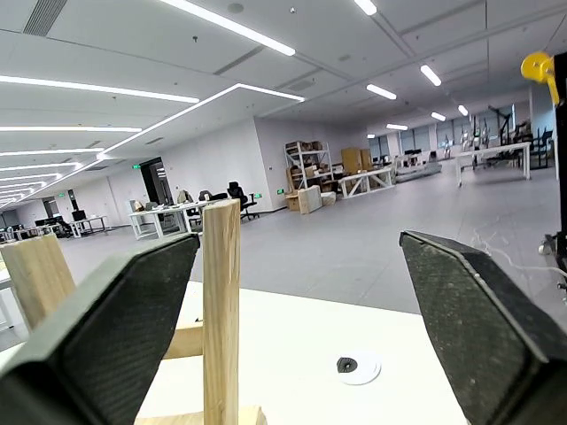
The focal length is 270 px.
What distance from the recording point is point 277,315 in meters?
0.491

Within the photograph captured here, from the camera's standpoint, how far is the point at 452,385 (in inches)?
2.75

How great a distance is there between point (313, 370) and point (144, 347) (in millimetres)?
322

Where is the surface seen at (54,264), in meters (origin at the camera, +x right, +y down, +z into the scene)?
(-0.157, 0.026, 0.175)

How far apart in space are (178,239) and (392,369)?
32.5cm

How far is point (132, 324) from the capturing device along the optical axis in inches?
2.45

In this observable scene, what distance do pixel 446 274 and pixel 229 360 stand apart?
0.101 m

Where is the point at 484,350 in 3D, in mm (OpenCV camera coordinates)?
(41, 27, 58)

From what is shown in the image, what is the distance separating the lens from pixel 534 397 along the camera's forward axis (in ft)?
0.152

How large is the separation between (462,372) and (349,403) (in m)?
0.268

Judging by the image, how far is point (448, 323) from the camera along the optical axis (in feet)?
0.233

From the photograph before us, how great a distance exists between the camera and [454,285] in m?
0.068

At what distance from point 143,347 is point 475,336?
7.8 centimetres

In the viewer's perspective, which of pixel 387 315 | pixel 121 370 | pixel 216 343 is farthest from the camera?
pixel 387 315

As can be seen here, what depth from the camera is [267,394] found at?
319mm

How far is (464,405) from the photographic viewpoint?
6.5 centimetres

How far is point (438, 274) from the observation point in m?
0.075

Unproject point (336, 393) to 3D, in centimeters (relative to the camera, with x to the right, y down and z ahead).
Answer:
(4.5, 18.9, 30.2)

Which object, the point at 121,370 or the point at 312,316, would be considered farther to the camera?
the point at 312,316

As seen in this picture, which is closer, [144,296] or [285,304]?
[144,296]

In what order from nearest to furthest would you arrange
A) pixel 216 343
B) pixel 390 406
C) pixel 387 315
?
pixel 216 343, pixel 390 406, pixel 387 315

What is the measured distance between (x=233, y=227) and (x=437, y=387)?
293mm

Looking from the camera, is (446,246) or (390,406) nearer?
(446,246)
